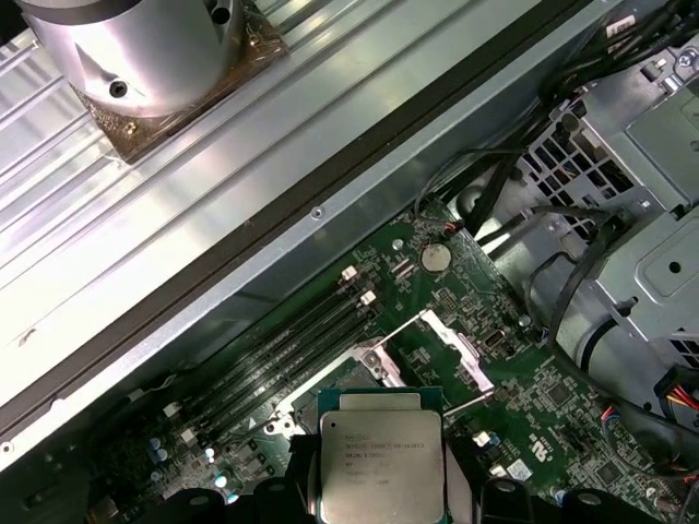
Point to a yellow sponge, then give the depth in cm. I can't tell, because I don't see any yellow sponge.
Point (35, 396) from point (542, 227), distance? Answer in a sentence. It comes to 31.1 cm.
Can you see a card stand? no
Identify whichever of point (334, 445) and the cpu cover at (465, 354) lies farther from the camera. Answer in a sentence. The cpu cover at (465, 354) is the farther one.
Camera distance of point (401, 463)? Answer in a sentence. The camera is 14.2 cm from point (401, 463).
